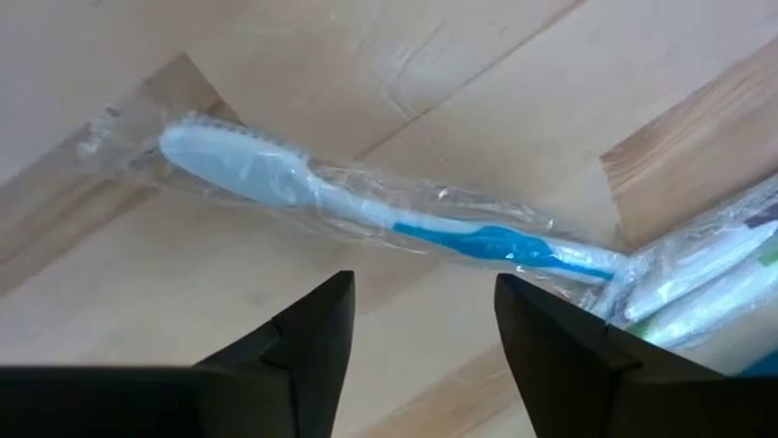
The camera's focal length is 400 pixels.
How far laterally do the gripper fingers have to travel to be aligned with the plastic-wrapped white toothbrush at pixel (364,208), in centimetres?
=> Approximately 1.8cm left.
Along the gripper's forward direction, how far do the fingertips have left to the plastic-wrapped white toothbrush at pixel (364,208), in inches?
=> Approx. 0.3in.
